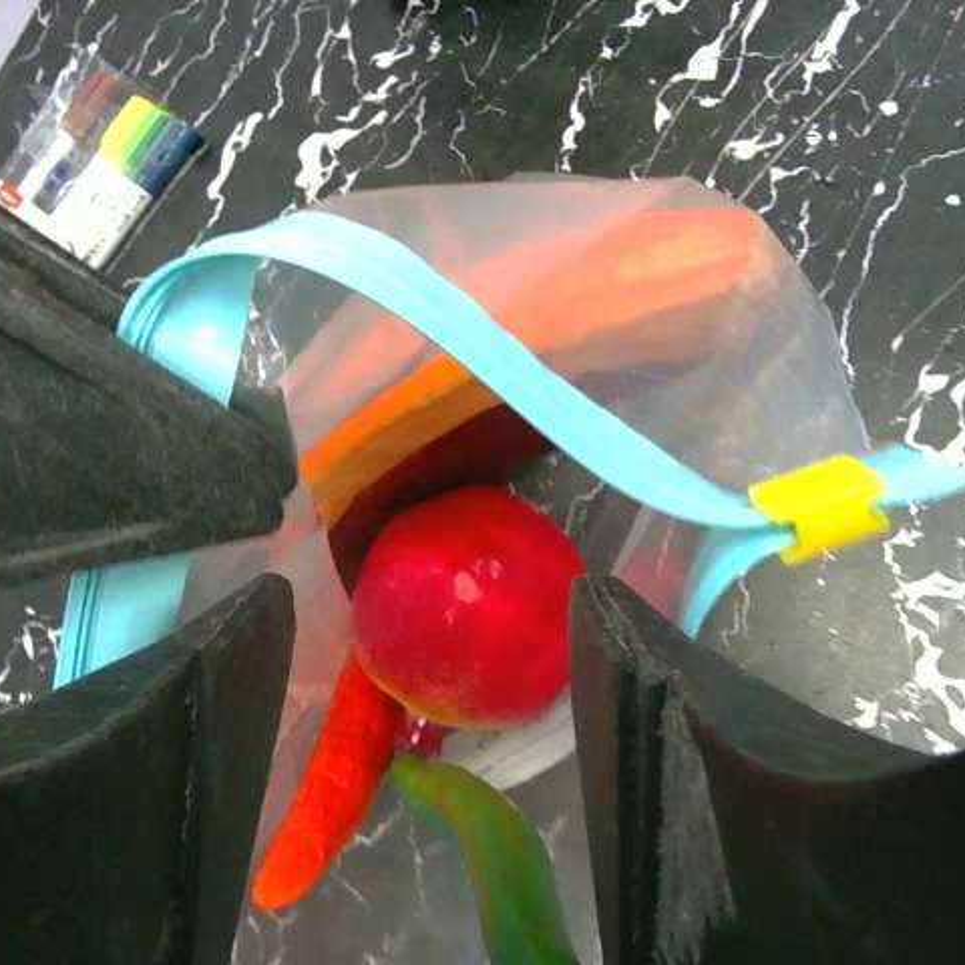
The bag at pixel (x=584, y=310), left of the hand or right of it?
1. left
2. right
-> 2
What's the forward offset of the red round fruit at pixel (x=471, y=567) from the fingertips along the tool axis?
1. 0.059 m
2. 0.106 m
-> 1
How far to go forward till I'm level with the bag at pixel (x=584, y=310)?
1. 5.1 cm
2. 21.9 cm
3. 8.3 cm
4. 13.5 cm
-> 1
